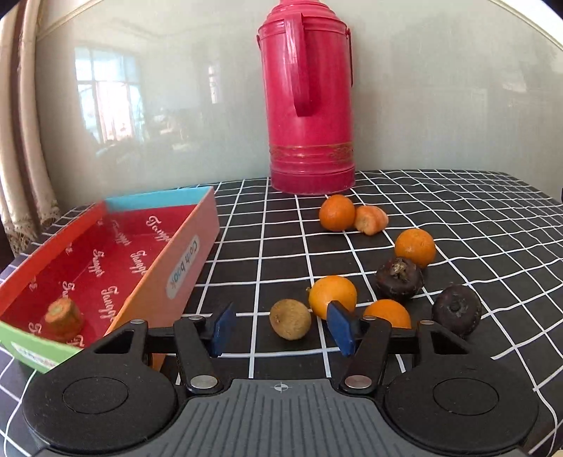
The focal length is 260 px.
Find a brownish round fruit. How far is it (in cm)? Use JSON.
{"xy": [289, 319], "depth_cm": 15.7}
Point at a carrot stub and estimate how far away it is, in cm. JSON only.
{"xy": [62, 317], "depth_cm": 14.8}
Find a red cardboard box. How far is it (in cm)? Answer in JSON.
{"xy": [197, 246], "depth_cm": 22.8}
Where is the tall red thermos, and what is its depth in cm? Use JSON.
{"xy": [309, 98], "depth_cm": 31.0}
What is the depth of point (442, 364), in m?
0.06
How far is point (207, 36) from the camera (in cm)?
38.5
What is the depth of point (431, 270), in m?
0.21
